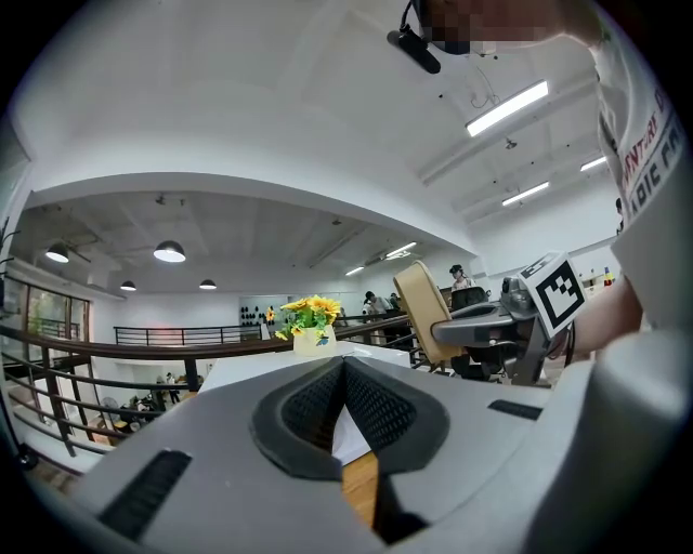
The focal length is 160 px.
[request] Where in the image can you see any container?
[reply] 417,313
